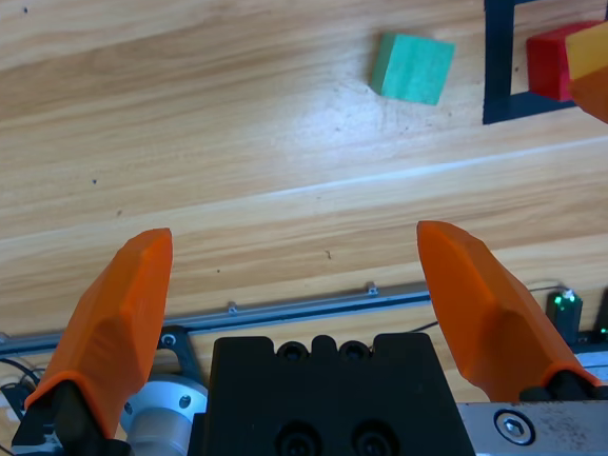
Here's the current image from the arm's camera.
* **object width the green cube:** 0.055 m
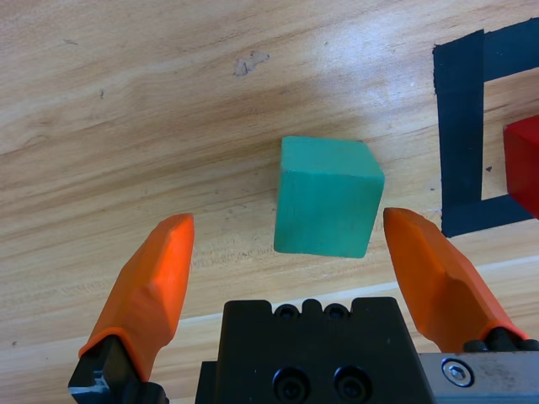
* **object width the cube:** 0.040 m
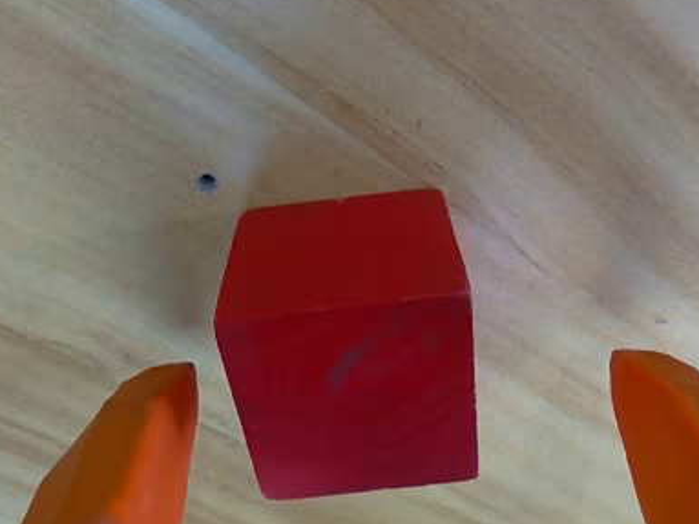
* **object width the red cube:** 0.039 m
